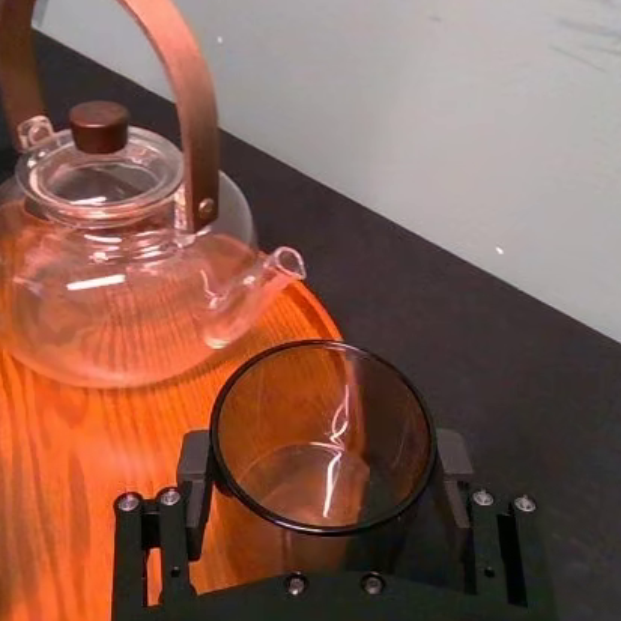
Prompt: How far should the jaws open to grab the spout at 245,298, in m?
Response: Somewhere near 0.020m.

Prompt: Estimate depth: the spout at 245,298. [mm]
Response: Its depth is about 273mm.

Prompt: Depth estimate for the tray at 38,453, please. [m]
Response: 0.264m or so.

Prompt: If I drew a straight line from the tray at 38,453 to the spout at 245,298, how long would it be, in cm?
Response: Close to 11.6cm.

